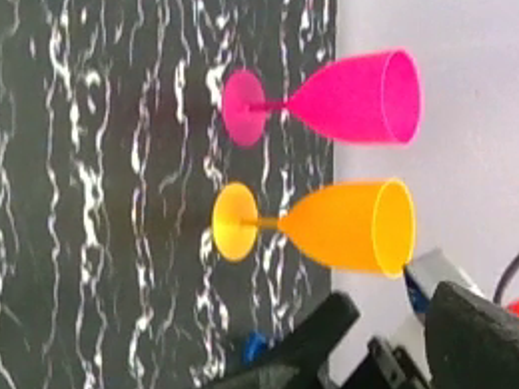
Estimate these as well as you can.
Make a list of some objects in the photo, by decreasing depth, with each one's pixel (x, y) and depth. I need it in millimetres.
- pink plastic goblet: [372, 98], 651 mm
- orange plastic goblet: [348, 226], 649 mm

